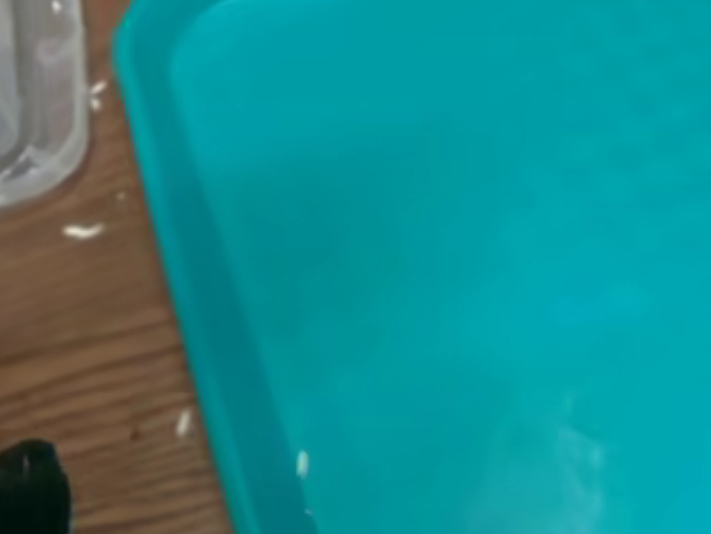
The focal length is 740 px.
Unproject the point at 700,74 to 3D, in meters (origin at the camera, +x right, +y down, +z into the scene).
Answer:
(0.121, -0.067, 0.245)

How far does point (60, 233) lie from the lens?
0.791 feet

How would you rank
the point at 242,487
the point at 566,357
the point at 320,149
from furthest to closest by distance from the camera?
the point at 320,149 > the point at 566,357 > the point at 242,487

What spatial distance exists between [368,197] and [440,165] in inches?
1.03

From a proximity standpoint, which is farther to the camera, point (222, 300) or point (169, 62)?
point (169, 62)

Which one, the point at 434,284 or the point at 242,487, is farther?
the point at 434,284

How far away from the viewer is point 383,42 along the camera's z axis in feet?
0.883

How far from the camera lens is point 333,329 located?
0.210 meters

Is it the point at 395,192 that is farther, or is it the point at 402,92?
the point at 402,92

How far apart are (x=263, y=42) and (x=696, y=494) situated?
0.679 ft

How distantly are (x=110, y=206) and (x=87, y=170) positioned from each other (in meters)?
0.018

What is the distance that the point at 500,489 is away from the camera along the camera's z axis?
0.598 ft

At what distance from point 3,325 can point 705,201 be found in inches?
8.35

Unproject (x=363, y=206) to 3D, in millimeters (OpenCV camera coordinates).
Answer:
(3, -19, 231)

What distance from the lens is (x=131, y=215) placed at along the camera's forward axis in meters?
0.242

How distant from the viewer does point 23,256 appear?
0.780 ft

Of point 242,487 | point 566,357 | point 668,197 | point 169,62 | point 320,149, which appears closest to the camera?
point 242,487

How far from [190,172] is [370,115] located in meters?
0.062

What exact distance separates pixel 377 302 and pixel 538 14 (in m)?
0.134

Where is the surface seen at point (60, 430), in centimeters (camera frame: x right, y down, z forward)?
(-7.7, 4.3, 20.7)

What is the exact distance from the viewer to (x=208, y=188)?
0.789 feet

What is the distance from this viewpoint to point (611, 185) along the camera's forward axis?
0.736ft

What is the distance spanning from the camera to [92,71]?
27.8cm
